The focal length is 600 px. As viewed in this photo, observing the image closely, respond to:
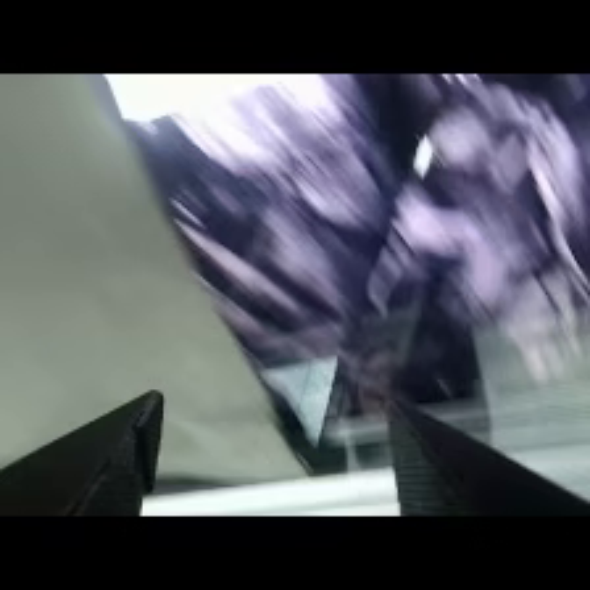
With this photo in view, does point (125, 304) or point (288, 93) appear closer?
point (288, 93)

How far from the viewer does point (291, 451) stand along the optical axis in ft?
1.226

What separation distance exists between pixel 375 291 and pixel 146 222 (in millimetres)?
112

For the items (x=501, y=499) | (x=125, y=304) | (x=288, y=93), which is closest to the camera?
(x=501, y=499)

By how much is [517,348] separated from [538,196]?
80mm

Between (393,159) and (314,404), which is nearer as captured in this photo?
(393,159)

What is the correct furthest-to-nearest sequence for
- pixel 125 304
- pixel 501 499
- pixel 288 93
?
pixel 125 304 > pixel 288 93 > pixel 501 499

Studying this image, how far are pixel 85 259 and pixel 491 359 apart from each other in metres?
0.207

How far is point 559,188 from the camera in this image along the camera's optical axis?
23.3 cm

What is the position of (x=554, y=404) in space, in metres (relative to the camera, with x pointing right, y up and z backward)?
(0.149, -0.039, -0.304)

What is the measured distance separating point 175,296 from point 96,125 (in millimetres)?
91

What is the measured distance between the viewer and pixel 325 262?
0.905ft

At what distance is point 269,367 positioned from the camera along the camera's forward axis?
1.077 ft

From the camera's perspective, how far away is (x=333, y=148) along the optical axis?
0.241 m

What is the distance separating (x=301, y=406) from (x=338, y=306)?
0.078 m

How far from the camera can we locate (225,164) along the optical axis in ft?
0.839

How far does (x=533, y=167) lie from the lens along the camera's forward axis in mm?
230

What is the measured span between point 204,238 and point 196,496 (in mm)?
217

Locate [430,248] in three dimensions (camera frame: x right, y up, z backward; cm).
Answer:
(7.5, 3.4, -26.0)

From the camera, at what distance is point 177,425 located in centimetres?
38.0

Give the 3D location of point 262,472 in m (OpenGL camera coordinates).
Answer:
(0.003, -0.095, -0.393)

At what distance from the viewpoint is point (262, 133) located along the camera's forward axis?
0.243 meters
